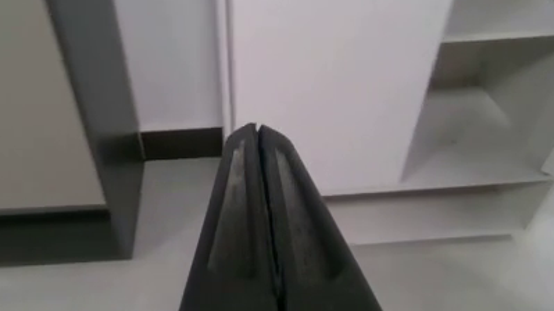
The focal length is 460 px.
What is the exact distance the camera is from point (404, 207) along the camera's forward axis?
789 millimetres

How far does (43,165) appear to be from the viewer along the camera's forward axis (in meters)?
0.55

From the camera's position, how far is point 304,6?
46.7cm

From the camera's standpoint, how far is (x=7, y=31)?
0.43m

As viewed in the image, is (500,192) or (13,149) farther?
(500,192)

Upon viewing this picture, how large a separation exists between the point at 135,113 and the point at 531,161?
0.65 meters

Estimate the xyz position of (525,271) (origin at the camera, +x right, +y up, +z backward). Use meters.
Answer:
(0.380, -0.179, -0.745)

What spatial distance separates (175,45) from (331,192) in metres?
0.36

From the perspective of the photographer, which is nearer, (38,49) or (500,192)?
(38,49)

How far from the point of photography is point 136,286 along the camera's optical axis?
0.68 m

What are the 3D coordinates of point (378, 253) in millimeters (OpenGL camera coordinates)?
(161, -159, -757)

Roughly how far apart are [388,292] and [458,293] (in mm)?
104

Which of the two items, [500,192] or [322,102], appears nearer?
[322,102]

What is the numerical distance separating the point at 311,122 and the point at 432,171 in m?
0.23

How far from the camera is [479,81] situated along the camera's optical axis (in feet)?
2.79

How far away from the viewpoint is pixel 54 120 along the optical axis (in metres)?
0.51

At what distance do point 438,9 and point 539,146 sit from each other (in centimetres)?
32.9

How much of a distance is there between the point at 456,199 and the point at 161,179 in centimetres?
52.5

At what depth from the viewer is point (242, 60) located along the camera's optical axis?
0.50 m

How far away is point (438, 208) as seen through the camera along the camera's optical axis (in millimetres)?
791

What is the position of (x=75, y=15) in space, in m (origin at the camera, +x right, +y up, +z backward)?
(-0.229, 0.159, -0.492)
